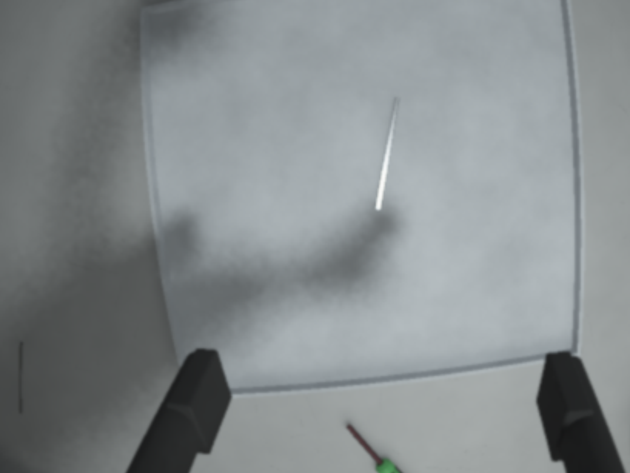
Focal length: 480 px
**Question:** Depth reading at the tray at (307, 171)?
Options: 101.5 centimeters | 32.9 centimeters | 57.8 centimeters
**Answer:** 32.9 centimeters

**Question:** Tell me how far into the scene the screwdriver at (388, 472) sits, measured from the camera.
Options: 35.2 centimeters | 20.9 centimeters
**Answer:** 35.2 centimeters

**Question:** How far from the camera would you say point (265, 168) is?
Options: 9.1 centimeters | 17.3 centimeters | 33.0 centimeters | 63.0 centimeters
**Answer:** 33.0 centimeters

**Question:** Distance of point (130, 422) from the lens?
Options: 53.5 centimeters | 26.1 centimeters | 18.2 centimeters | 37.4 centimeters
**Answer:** 37.4 centimeters

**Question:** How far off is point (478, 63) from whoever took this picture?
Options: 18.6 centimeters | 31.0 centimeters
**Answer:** 31.0 centimeters

